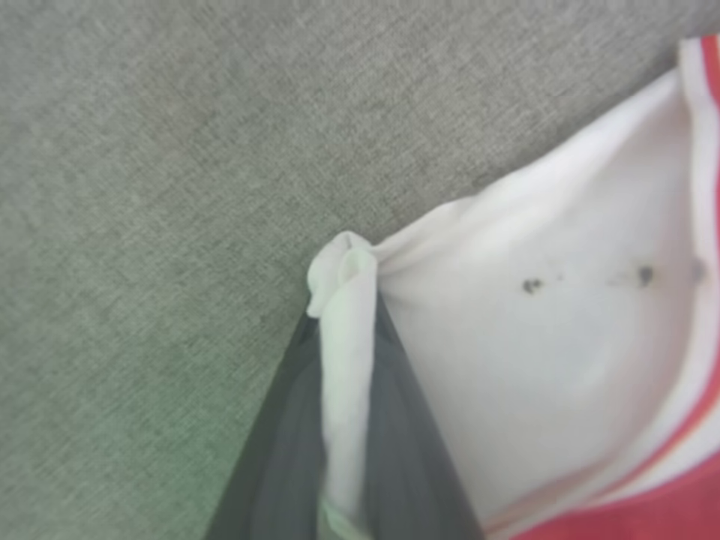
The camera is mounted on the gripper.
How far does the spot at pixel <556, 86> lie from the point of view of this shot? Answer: 85 millimeters
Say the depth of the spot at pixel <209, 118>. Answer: 80 millimeters
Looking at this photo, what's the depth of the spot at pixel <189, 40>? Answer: 78 millimeters
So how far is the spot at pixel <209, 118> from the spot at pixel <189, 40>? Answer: 17 millimeters
